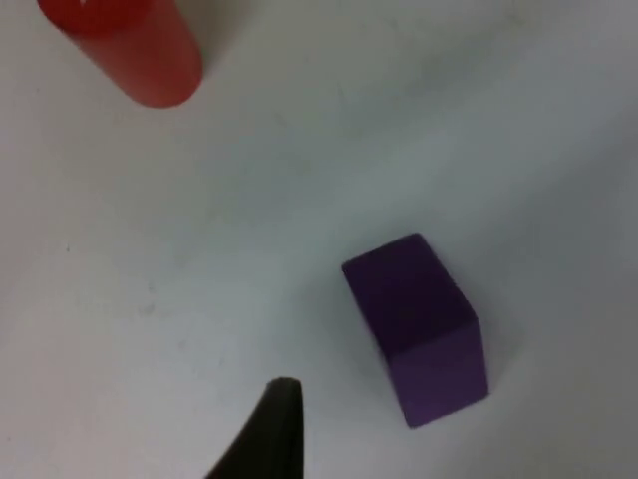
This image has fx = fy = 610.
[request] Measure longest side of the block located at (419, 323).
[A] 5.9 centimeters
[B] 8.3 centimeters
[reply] A
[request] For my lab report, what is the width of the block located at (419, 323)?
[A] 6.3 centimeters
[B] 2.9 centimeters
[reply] B
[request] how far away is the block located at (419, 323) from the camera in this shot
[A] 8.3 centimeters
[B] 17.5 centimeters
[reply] B
